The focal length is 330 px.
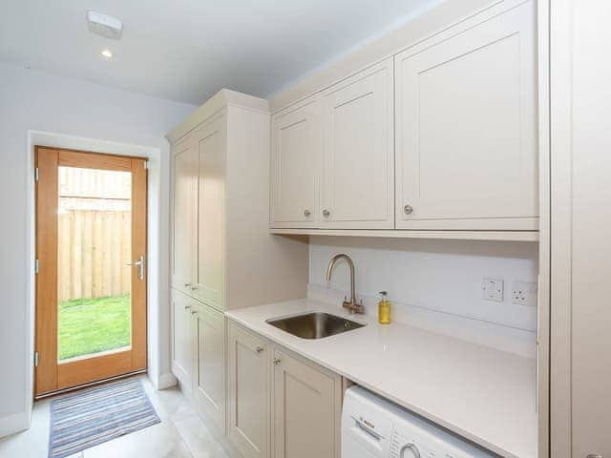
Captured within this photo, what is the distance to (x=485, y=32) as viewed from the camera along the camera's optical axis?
111cm

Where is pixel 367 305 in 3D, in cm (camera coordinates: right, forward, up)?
(36, 194, -45)

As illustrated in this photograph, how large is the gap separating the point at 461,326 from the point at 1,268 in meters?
2.86

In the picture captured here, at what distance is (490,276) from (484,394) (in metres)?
0.57

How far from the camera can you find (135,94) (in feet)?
8.82

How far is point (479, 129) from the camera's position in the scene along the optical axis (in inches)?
44.4

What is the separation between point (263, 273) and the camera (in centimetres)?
215

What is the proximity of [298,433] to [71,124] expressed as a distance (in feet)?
8.47

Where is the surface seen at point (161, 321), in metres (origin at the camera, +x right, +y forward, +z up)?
(-1.25, 2.86, -0.80)

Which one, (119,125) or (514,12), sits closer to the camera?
(514,12)

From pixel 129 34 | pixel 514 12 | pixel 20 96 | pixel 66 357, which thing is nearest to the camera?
pixel 514 12

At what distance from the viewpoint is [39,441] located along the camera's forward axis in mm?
2156

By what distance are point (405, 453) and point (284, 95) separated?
5.99ft

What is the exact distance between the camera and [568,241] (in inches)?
27.3

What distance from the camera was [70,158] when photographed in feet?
8.90

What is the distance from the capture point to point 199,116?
2.27 meters

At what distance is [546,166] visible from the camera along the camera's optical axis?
728 millimetres

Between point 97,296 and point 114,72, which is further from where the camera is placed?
point 97,296

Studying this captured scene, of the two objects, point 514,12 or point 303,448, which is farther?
point 303,448

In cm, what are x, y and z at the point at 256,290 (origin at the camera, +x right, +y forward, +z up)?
(-32, 211, -40)

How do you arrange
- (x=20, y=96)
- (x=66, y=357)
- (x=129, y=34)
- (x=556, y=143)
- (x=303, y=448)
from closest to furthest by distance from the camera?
(x=556, y=143)
(x=303, y=448)
(x=129, y=34)
(x=20, y=96)
(x=66, y=357)

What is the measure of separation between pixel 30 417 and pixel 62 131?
205 cm

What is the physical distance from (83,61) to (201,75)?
76 centimetres
